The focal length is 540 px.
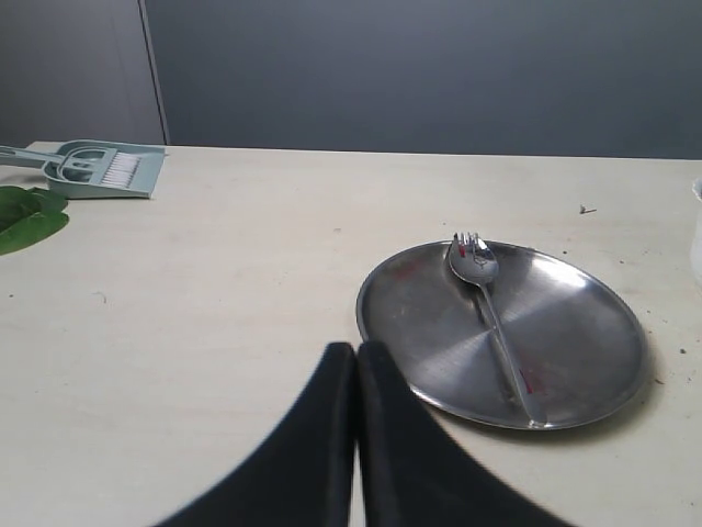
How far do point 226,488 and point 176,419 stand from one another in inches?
11.59

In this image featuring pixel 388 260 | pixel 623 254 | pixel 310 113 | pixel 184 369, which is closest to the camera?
pixel 184 369

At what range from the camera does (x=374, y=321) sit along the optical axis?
0.400 m

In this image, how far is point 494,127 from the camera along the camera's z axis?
101.7 centimetres

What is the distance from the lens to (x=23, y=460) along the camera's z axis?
30.8cm

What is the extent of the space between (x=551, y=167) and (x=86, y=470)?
57.6cm

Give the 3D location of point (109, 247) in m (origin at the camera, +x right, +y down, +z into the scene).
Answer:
(-0.218, 0.007, 0.493)

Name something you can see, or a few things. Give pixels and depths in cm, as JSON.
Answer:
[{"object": "plate", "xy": [427, 318], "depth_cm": 41.5}]

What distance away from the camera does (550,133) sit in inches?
40.18

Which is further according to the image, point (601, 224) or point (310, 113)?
point (310, 113)

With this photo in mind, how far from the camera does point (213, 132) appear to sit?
105.8 centimetres

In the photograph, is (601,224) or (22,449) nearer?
(22,449)

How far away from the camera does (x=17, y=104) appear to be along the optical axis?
3.436 ft

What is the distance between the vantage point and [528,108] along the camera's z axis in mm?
996

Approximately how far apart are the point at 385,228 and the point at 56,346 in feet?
0.971

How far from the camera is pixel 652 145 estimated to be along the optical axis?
1.031 m

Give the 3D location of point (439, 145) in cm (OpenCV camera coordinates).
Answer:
(17.4, -18.1, 104.1)

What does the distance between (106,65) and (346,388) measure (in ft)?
3.487
